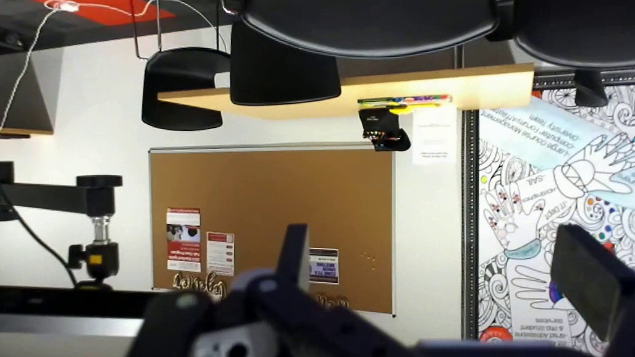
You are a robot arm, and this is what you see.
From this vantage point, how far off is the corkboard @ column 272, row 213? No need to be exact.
3.1m.
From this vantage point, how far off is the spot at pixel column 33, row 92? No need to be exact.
4.0m.
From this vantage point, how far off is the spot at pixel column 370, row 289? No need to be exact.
2.8m.
